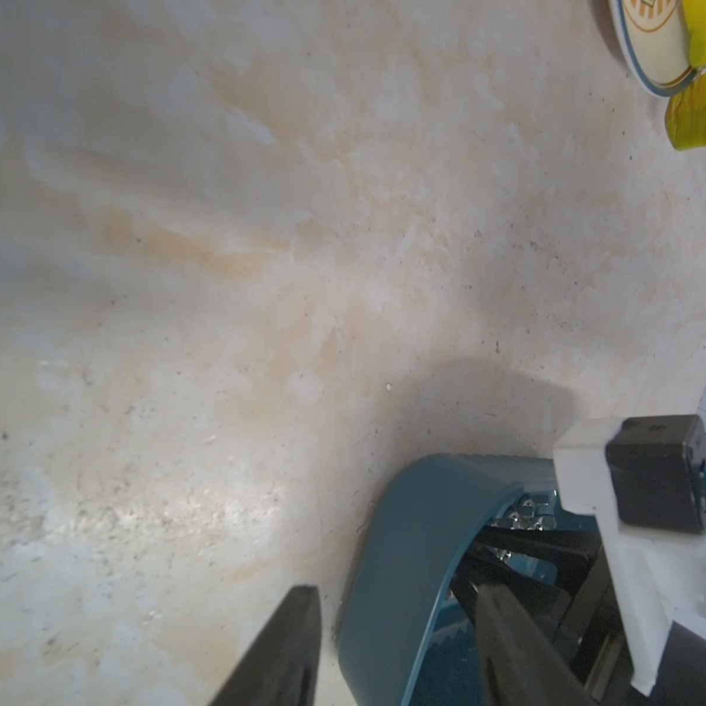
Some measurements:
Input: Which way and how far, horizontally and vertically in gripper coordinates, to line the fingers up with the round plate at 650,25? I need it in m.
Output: Right 0.171 metres, up 0.157 metres.
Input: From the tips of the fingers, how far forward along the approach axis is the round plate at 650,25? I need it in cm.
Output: ~25.6 centimetres.
